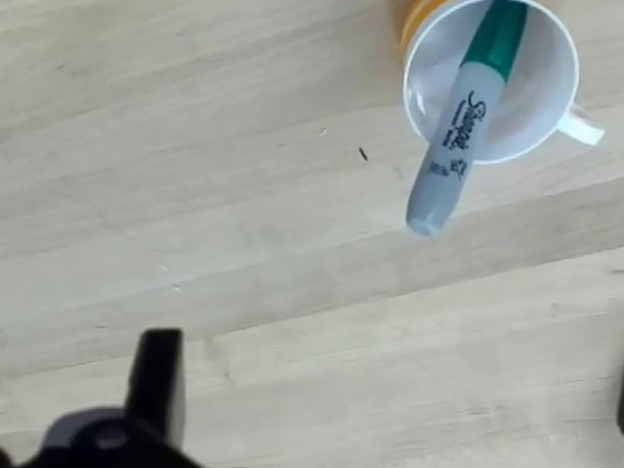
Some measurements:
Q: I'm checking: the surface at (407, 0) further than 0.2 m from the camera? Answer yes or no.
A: yes
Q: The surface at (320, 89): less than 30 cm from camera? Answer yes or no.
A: no
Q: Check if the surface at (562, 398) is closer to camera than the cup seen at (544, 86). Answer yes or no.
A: no
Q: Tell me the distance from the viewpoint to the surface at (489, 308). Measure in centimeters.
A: about 50.4 cm
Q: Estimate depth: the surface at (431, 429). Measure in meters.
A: about 0.546 m
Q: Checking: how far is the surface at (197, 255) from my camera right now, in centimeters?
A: about 49.2 cm
